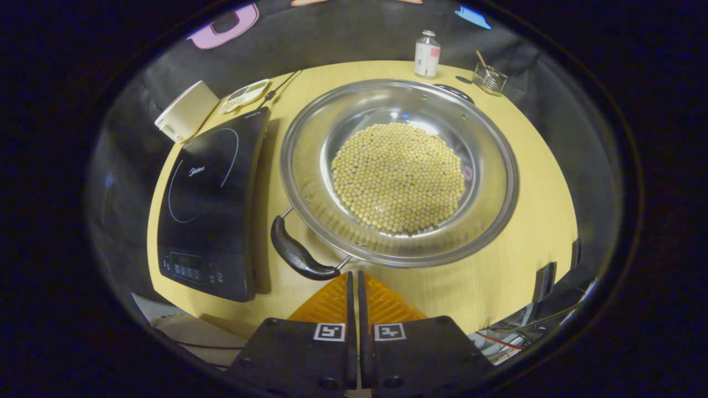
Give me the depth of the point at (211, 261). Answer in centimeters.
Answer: Approximately 15.8 cm
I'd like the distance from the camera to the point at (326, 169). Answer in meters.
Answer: Approximately 0.232 m
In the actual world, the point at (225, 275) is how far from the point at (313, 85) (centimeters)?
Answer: Approximately 49.5 cm
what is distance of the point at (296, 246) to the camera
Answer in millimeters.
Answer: Approximately 153 mm
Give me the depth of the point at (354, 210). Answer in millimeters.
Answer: Approximately 214 mm
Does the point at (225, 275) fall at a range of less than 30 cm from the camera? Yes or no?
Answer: Yes
